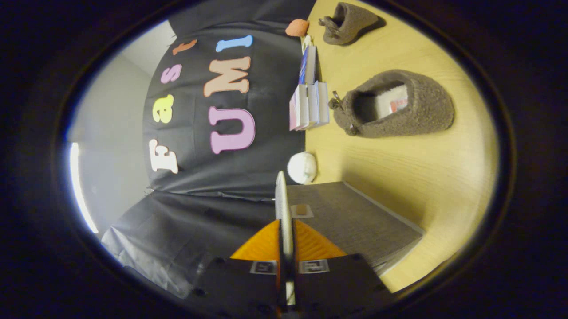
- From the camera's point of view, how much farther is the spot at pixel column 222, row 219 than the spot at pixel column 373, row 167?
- around 47 cm
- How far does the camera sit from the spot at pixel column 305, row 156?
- around 57 cm
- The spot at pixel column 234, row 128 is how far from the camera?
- around 88 cm
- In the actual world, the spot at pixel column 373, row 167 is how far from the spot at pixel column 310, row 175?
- around 36 cm
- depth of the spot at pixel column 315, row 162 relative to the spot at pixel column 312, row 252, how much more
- around 51 cm
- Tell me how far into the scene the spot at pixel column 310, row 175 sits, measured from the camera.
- around 59 cm
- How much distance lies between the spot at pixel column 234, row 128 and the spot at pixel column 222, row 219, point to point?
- around 65 cm
